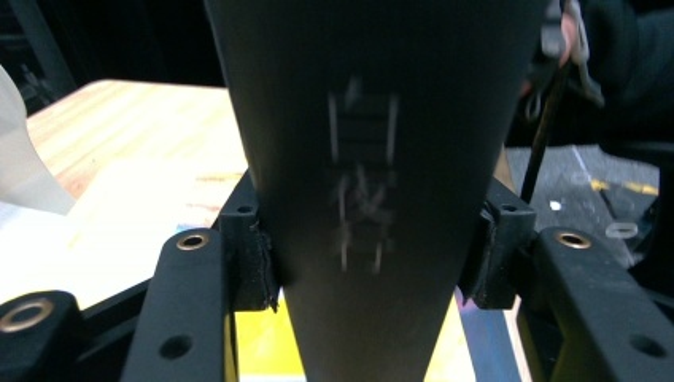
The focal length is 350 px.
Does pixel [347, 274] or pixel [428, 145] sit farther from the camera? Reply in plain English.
pixel [347, 274]
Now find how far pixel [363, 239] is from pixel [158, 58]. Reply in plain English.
Around 1523 mm, point to point.
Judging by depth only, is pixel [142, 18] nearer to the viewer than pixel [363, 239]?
No.
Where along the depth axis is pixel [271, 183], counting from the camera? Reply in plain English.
Depth: 65 mm.
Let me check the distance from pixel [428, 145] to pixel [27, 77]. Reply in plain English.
About 2228 mm, straight-line.
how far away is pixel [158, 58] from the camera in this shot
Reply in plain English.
The camera is 1319 mm from pixel [158, 58].
